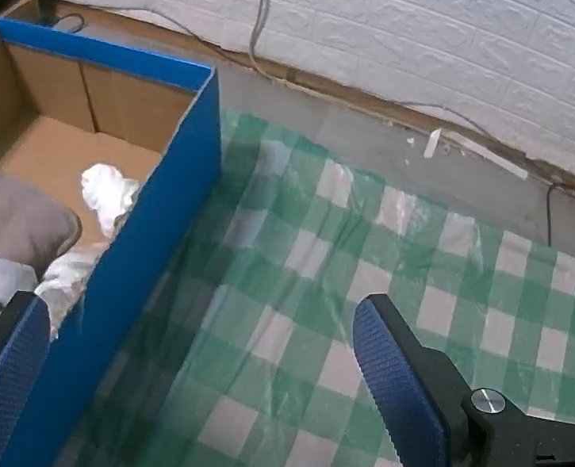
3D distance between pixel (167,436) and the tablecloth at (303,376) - 10.0 centimeters.
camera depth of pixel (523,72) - 79.4 centimeters.
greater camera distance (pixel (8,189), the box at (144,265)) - Pixel (8,189).
